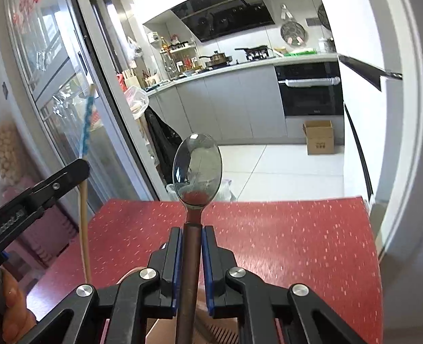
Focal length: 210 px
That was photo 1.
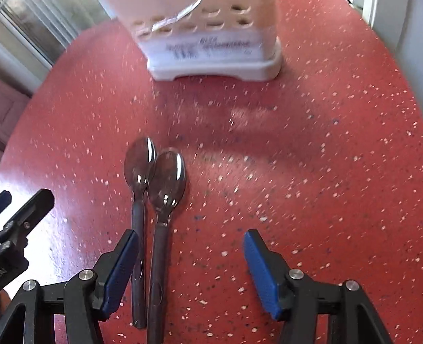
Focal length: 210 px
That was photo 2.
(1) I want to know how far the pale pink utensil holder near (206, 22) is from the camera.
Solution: 143mm.
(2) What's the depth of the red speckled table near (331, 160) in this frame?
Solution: 148mm.
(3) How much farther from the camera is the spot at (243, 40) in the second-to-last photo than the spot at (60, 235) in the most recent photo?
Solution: 1687mm.
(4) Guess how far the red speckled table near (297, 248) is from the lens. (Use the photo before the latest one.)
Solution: 325mm.
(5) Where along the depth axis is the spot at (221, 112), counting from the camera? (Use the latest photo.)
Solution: 189mm.
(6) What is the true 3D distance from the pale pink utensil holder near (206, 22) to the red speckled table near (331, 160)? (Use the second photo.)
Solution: 153mm.
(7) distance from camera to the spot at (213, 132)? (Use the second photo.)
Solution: 182mm.
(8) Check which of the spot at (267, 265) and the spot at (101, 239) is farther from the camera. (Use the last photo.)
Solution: The spot at (101, 239).
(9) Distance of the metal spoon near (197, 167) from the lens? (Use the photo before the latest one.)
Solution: 134mm.
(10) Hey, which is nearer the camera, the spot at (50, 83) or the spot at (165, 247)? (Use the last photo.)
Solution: The spot at (165, 247).
